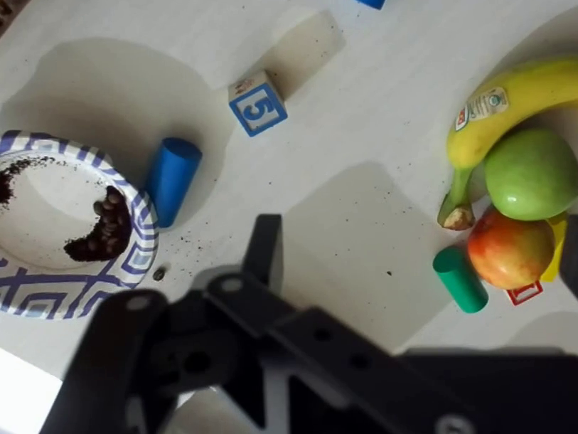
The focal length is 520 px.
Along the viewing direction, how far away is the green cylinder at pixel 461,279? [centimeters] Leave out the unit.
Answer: 45.5
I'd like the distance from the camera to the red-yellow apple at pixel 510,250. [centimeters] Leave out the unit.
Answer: 40.1
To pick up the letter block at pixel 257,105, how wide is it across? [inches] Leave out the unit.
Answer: 1.2
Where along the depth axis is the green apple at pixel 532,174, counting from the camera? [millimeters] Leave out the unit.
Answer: 380
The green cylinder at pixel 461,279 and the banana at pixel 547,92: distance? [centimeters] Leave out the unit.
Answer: 17.4
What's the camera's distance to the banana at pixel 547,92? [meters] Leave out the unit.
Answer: 0.373
